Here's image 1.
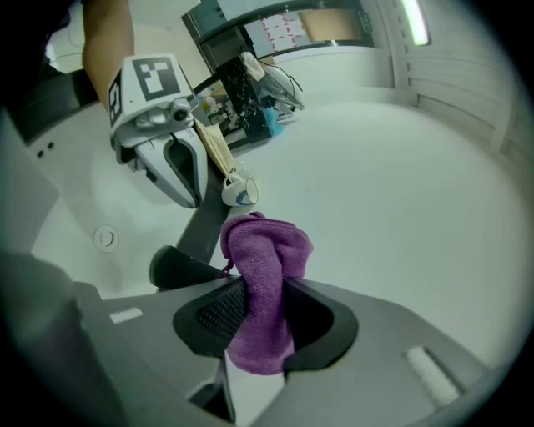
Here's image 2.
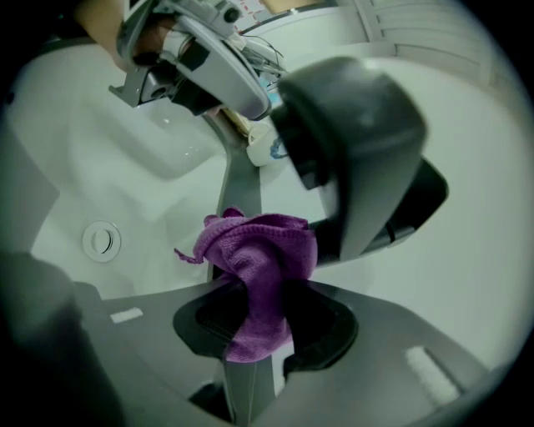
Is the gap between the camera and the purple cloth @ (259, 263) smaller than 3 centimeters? no
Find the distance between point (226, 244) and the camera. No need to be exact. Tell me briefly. From the lens, point (226, 244) is about 8 centimeters away.
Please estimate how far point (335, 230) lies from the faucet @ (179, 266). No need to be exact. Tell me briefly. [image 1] The 3D distance between point (335, 230) and the faucet @ (179, 266) comes to 27 centimeters.
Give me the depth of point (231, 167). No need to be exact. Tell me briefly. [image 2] Relative to the camera, point (231, 167) sits at a depth of 21 centimeters.
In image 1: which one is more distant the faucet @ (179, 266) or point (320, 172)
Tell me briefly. Between the faucet @ (179, 266) and point (320, 172), the one lying at greater depth is point (320, 172).
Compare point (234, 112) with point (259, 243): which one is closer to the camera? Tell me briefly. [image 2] Of point (234, 112) and point (259, 243), the camera is closer to point (259, 243).
